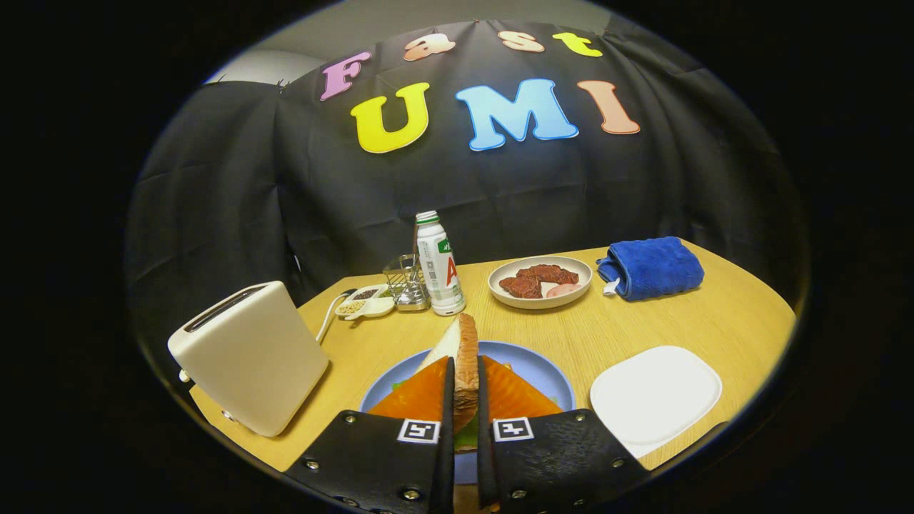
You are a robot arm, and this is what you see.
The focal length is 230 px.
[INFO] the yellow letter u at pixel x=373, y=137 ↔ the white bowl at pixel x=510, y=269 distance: 71.6 cm
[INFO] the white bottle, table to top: 19.9 cm
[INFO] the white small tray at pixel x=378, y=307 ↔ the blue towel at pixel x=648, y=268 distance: 53.5 cm
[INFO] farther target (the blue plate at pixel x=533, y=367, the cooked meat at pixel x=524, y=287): the cooked meat
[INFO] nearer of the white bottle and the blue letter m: the white bottle
